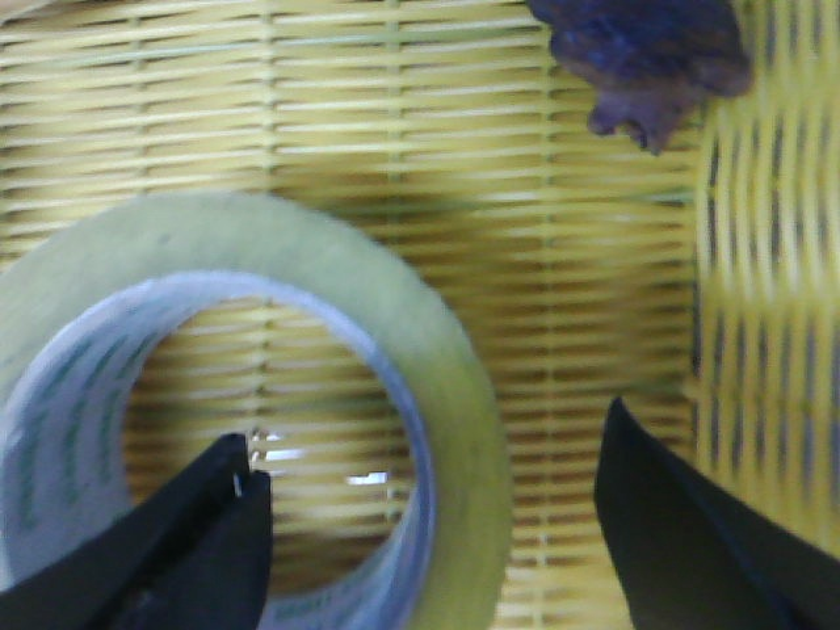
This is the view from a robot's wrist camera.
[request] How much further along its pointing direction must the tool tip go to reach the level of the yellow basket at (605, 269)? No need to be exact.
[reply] 0.06 m forward.
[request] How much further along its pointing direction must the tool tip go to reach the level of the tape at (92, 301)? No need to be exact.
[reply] 0.01 m forward.
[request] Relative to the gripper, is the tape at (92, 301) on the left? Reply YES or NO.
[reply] YES
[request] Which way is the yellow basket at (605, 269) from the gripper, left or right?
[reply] Right for the yellow basket at (605, 269).
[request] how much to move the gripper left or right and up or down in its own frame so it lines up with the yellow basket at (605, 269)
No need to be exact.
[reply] Move the gripper 0.04 m right and 0.02 m up.
